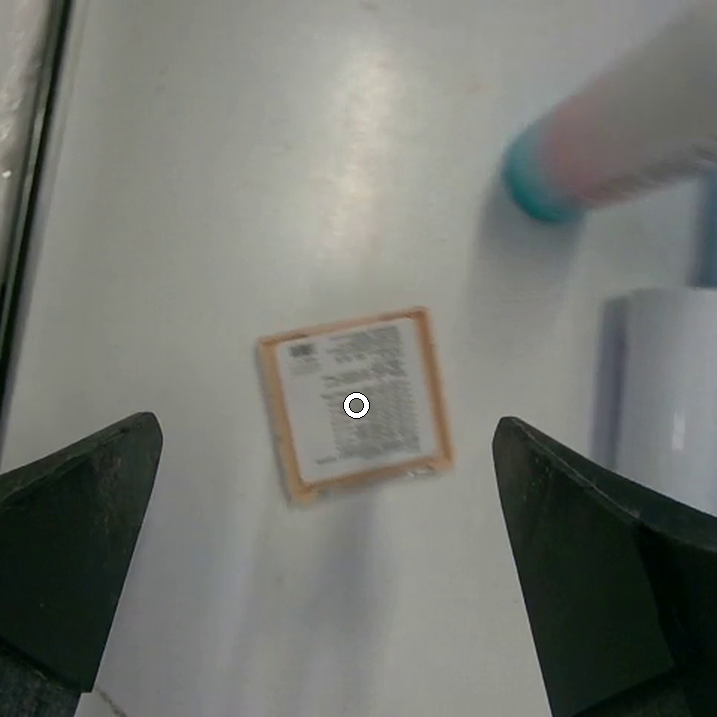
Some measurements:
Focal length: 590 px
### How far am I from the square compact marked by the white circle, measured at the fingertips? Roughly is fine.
Distance from the fingertips to the square compact marked by the white circle: 10 centimetres.

